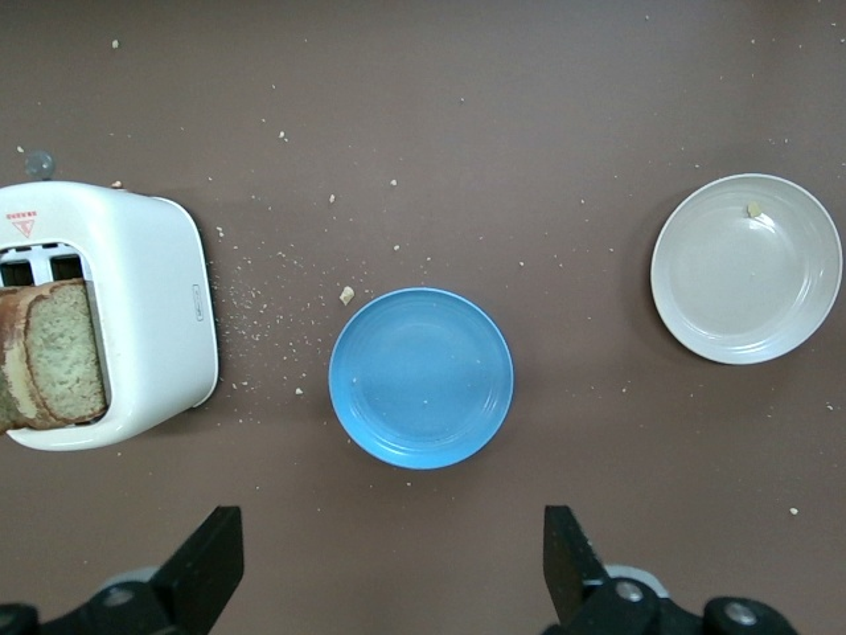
Distance from camera: which is greater, the bread @ x=50, y=377 or the blue plate @ x=421, y=371?

That would be the blue plate.

Could a parallel gripper set to 30 centimetres close around the blue plate @ x=421, y=371? Answer yes or no.

yes

Report the depth value at the white toaster @ x=134, y=245.

Depth: 42.8 centimetres.

How far would I have to move to get from the white toaster @ x=134, y=245 to the blue plate @ x=421, y=371 in a straight line?

roughly 30.1 centimetres

